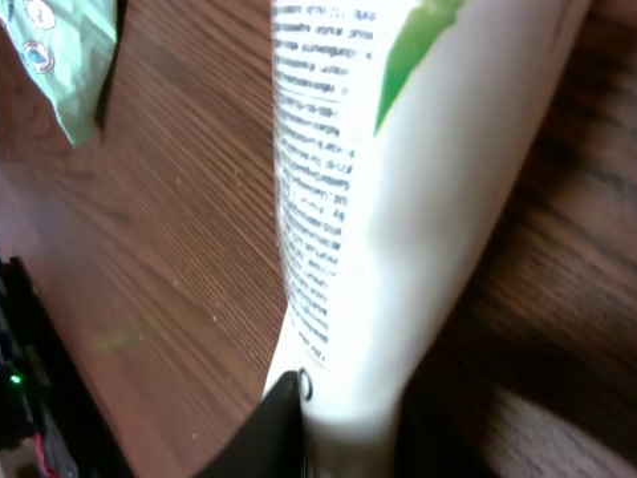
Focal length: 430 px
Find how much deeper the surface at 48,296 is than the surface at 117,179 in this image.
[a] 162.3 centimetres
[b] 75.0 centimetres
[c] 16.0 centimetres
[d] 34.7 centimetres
c
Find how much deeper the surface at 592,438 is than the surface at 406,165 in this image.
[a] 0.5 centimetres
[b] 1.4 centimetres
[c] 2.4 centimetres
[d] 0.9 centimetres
c
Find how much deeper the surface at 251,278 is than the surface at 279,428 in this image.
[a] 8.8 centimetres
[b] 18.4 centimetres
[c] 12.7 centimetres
a
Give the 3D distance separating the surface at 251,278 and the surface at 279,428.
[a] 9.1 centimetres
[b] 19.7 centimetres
a
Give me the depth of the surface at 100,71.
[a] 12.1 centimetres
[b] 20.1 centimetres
b
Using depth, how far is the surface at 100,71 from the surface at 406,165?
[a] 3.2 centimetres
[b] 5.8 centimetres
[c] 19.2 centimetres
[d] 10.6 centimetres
c
